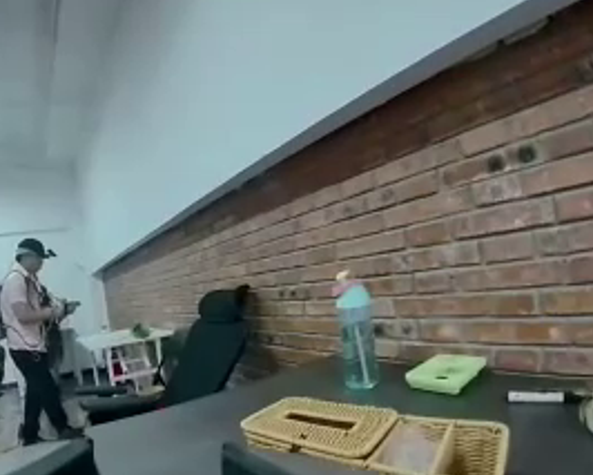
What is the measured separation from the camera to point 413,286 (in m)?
0.938

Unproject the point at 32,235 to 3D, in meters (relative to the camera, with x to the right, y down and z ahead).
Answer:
(-3.488, -0.130, 3.606)

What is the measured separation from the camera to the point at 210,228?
1.719 metres

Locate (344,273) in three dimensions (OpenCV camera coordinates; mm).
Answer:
(114, 83, 833)

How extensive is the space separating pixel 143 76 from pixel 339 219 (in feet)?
5.191

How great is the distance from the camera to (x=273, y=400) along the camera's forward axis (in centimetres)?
75.1

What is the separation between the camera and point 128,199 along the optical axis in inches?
91.78

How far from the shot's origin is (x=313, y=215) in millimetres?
1198

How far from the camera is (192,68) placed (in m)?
1.430

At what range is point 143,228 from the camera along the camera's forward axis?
6.968 ft

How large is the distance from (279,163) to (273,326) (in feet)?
2.117

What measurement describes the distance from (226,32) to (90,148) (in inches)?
113.24

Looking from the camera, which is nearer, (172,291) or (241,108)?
(241,108)

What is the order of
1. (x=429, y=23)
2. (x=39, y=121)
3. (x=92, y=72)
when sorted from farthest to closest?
(x=39, y=121), (x=92, y=72), (x=429, y=23)

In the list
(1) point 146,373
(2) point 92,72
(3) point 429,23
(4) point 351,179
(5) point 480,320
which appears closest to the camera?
(3) point 429,23

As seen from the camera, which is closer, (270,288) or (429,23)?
(429,23)

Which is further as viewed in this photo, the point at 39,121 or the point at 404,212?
the point at 39,121

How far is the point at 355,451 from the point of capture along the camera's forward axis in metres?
0.339

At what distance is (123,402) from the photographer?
84.8 cm

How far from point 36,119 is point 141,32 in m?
2.234

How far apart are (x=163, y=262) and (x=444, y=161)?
6.307 ft

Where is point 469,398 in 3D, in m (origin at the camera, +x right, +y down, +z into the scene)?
(0.365, 0.302, 0.654)

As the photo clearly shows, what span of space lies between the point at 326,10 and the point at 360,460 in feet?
3.288
